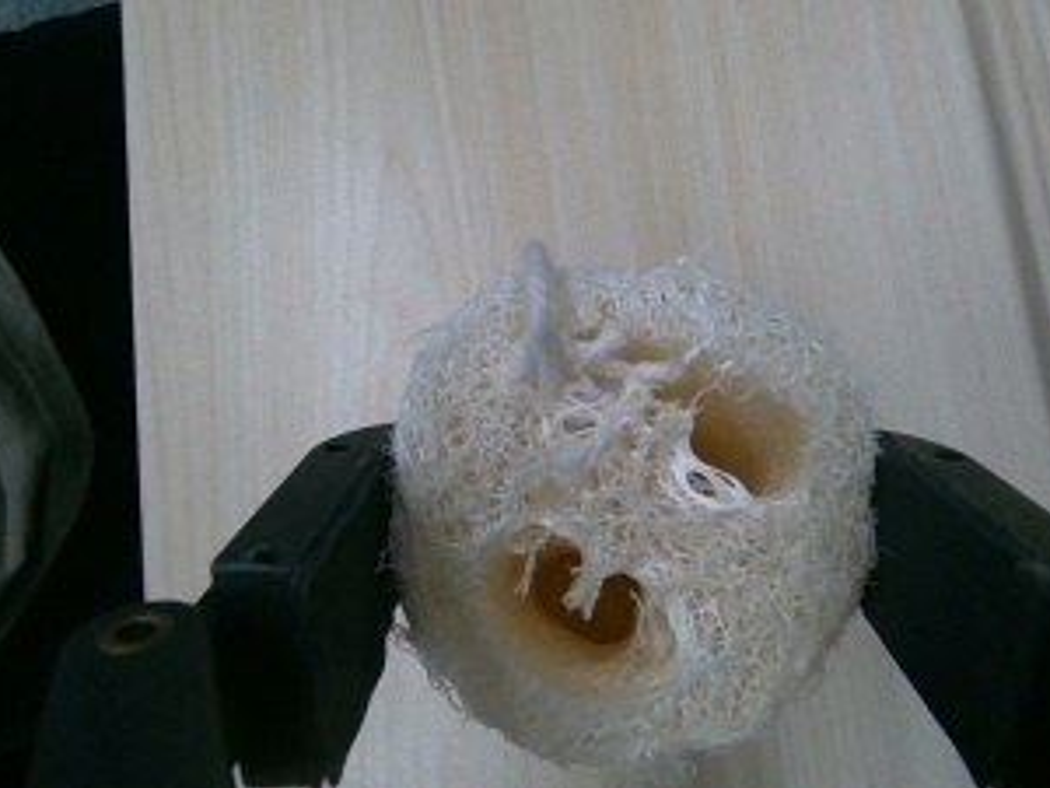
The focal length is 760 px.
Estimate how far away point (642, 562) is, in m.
0.075
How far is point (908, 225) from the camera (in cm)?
17.2
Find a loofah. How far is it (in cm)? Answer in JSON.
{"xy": [635, 450], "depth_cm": 7.5}
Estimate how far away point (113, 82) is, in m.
0.307
